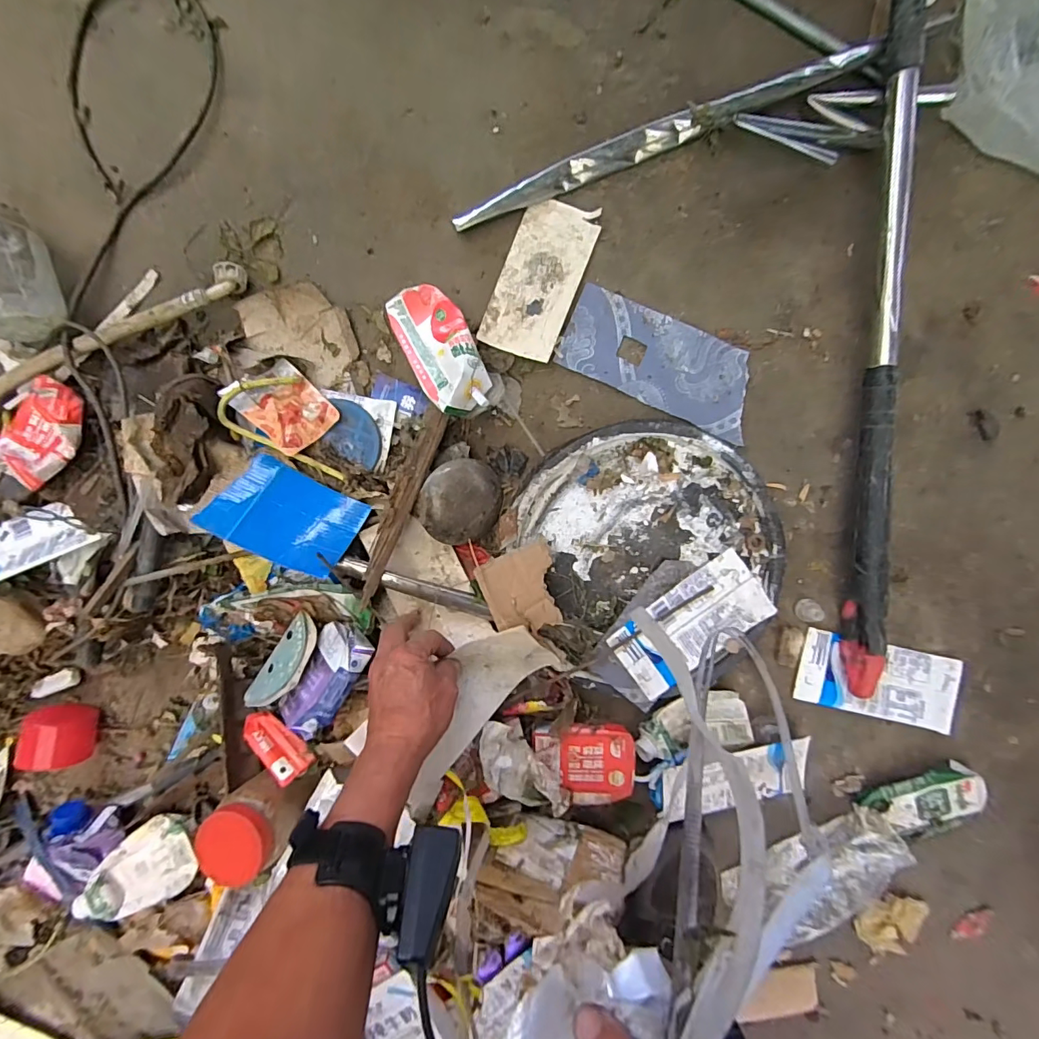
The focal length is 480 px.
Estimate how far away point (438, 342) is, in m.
0.463
